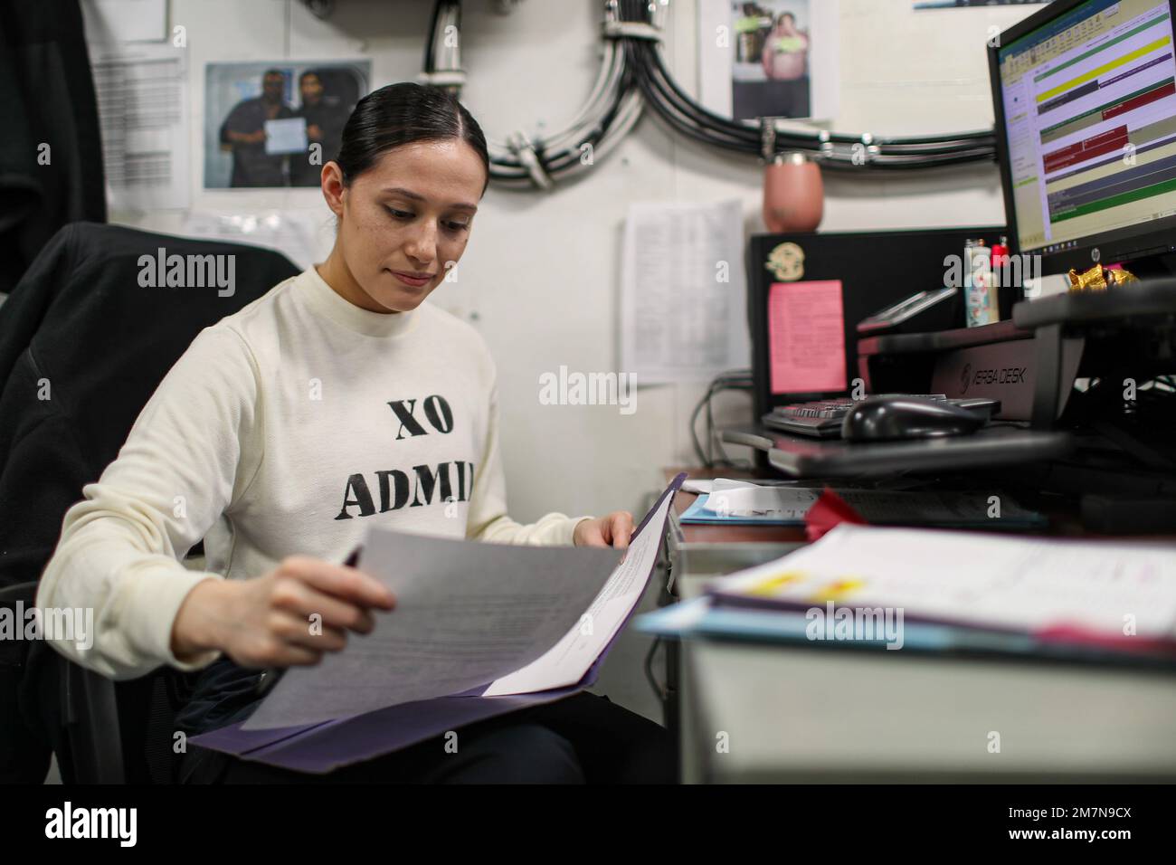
How far is the purple folder from me, looking through this camera (millimeters)? Return JSON. -> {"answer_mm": 774}
Need the farther of the black computer mouse and the white paper document at 471,624 from the camera. Return JSON. -> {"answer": "black computer mouse"}
Estimate the camera's range to the computer keyboard. Report lengths in millimeters. Return JSON. -> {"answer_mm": 956}
What is the depth separation between the point at 107,592 and the pink sticky note at 806,337, the farther of the two (millimeters)? Return JSON. -> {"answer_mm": 658}
Checking: how far is the point at 1049,715 from my camera right now (millimeters)? Return JSON. -> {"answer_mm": 489}
Checking: how far is the point at 911,266 from my camera right now (millimeters)? Return JSON. -> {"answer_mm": 1373}
how far is it the point at 911,266 to the purple folder at 393,719
Report lengths in millimeters. Return JSON. -> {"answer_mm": 963}
